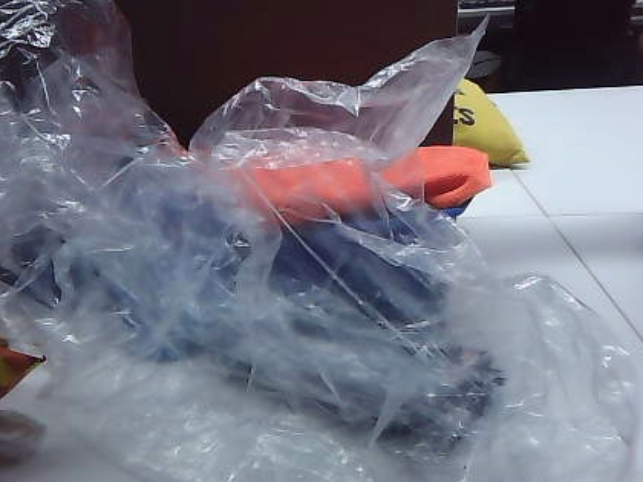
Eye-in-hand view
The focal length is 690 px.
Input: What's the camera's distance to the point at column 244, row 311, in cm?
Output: 40.4
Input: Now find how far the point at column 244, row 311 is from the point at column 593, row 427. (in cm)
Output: 19.5
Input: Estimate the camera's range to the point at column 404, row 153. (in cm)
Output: 33.2
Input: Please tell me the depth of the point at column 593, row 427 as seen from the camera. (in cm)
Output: 30.0
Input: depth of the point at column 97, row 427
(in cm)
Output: 41.4
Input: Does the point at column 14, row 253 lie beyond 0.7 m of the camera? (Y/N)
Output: N
